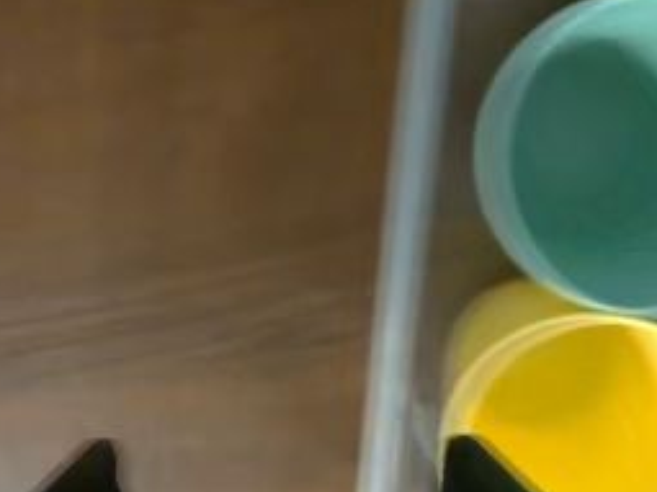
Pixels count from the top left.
How far away from the viewer does point (529,392) sit? Tell me briefly.
Answer:
Maybe 11.8 in.
Find the distance between point (176,75) and the camera. Tell me briefly.
Answer:
It's roughly 11.6 in from the lens.
Is point (284,457) less than 30 in away from where the picture was taken? Yes or no?
Answer:
Yes.
Report the depth value at point (320,454). Tell me briefly.
Answer:
Roughly 12.4 in from the viewpoint.
Give the depth of point (601,251) relative to the camera. Tell me briefly.
Answer:
Around 10.6 in.
What's the camera's distance to point (78,57)? Tell me briefly.
Answer:
About 11.7 in from the camera.
How far away does point (106,19) sit from the point where this was shot? Tell me briefly.
Answer:
About 11.6 in from the camera.
What's the as-the-crow-flies distance from point (78,57) to point (601,251)? Tell me briefly.
Answer:
Somewhere around 7.6 in.
